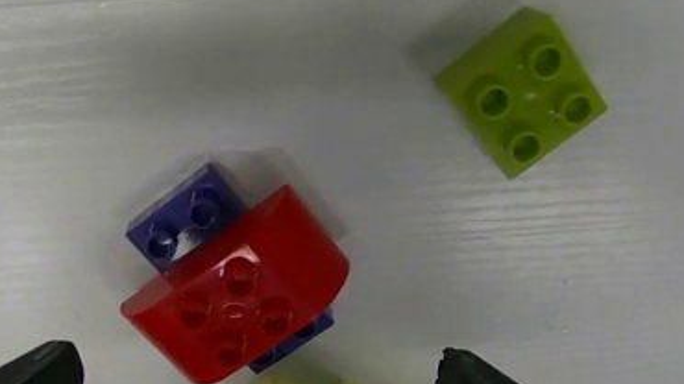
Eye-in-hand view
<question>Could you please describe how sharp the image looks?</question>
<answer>Slightly soft and blurry</answer>
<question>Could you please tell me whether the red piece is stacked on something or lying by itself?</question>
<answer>Stacked on a dark blue piece</answer>
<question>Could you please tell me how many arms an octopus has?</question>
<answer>Eight arms</answer>
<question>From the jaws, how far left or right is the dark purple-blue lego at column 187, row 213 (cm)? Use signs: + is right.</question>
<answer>-2.0</answer>
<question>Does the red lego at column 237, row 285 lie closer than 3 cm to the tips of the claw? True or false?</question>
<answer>False</answer>
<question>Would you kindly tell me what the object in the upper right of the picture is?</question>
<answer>It is a lime green toy building brick with four round studs on top.</answer>
